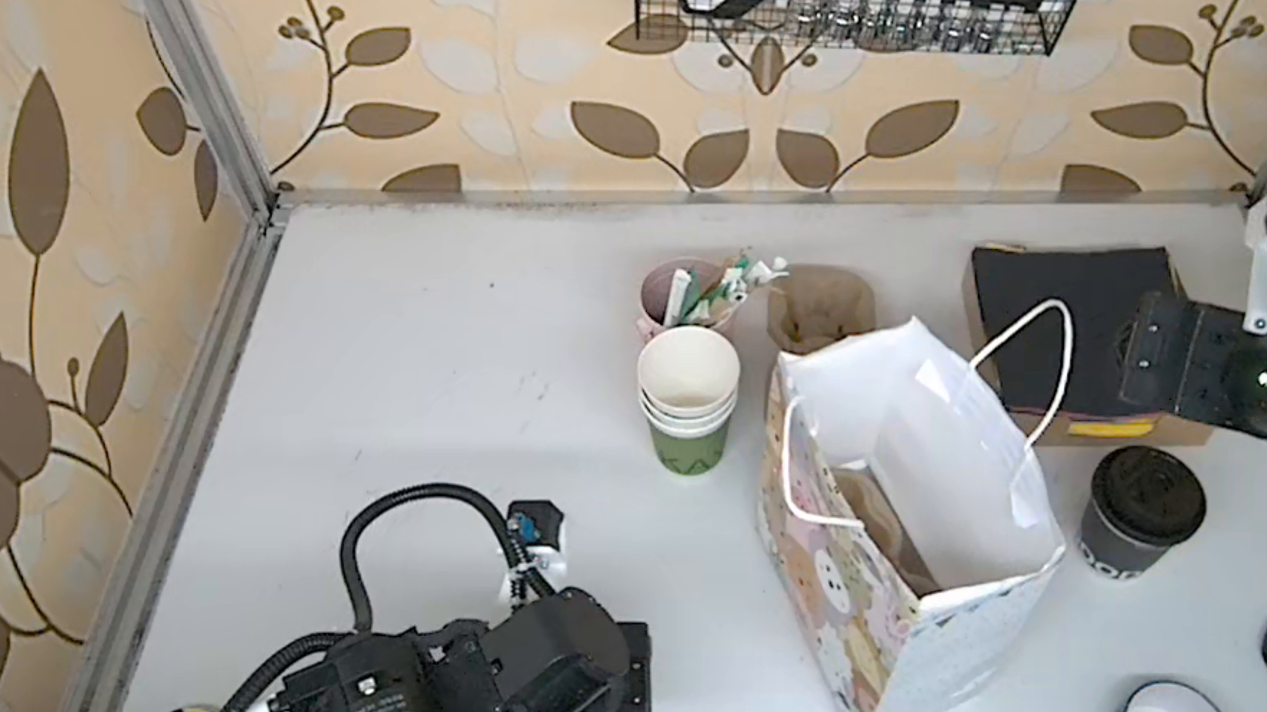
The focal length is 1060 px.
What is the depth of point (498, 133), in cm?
119.3
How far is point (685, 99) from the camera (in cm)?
114.7
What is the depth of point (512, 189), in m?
1.254
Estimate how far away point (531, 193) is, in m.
1.262
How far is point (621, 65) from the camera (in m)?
1.113
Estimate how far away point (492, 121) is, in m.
1.177
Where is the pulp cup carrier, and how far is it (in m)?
(872, 508), 0.918 m
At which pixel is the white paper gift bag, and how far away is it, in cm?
(911, 540), 90.0 cm
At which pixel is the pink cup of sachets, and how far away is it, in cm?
(673, 291), 90.0 cm
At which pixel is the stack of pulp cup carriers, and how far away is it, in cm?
(813, 305), 110.3 cm
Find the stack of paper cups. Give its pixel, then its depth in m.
(686, 383), 0.967 m
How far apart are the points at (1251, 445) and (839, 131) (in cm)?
52.8
